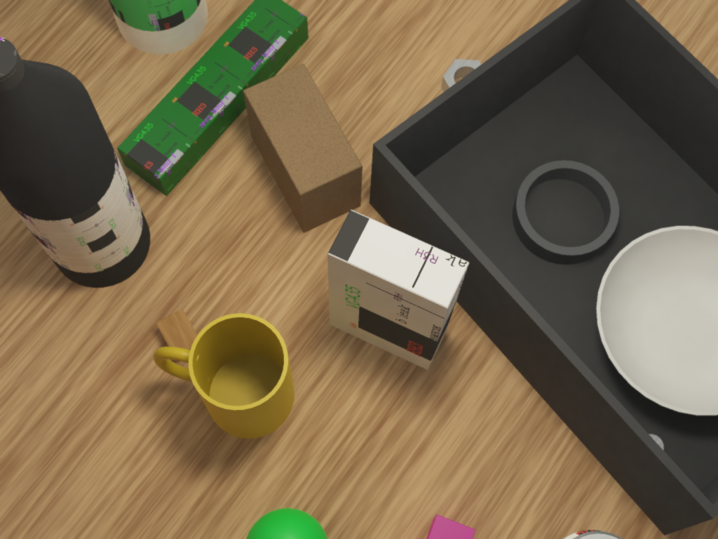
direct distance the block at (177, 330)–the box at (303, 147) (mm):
189
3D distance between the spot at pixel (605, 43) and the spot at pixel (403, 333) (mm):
340
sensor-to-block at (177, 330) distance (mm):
895
